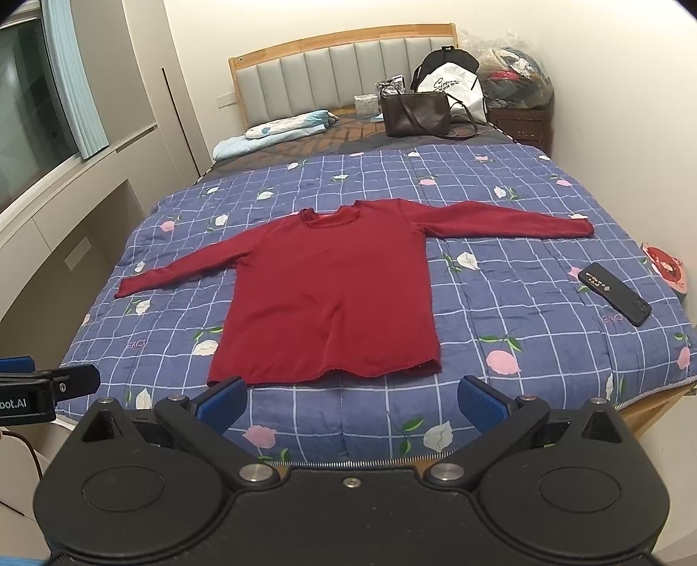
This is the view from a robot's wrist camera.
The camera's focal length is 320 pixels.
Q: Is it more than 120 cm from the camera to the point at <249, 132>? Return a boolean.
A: true
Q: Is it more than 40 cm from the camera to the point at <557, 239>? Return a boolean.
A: true
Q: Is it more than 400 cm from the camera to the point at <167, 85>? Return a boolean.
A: false
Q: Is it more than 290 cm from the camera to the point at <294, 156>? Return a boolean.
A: false
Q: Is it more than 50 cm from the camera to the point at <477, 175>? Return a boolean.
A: true
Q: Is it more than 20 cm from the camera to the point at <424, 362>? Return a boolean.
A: true
